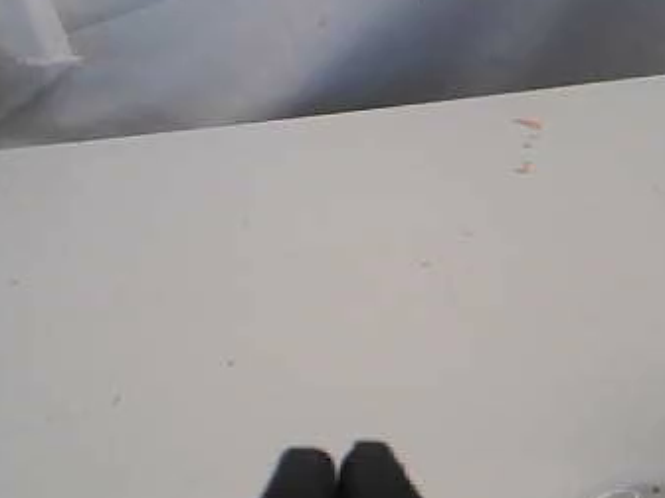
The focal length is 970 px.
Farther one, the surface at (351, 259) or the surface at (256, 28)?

the surface at (256, 28)

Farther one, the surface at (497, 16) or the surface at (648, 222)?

the surface at (497, 16)

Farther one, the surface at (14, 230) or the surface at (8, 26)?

the surface at (8, 26)

